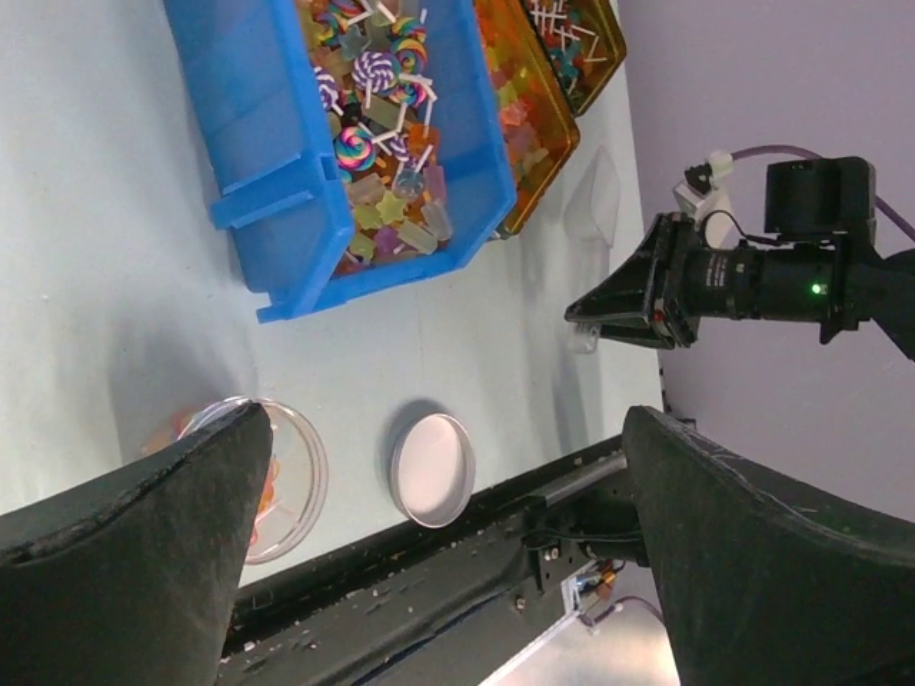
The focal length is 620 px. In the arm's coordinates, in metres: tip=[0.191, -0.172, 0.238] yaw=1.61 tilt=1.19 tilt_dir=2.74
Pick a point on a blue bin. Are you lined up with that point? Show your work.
Blue bin: at (280, 207)
Going straight down, the gripper lands at: (103, 416)
Gap right in the image ≈ 0.051 m
Gap up in the image ≈ 0.104 m
Image right, in the arm's axes = (cos(yaw), sin(yaw)) = (cos(1.61), sin(1.61)) = (-0.039, 0.999)
Image up, in the arm's axes = (-sin(yaw), cos(yaw)) = (-0.999, -0.039)
Move = gap right × image right + gap up × image up = 0.051 × (-0.039, 0.999) + 0.104 × (-0.999, -0.039) = (-0.106, 0.047) m
Target = tip + move = (0.191, -0.172) + (-0.106, 0.047) = (0.085, -0.125) m
Length of the move = √((-0.106)² + 0.047²) = 0.116 m
Lined up (within 0.02 m)? 0.116 ≥ 0.02, so no
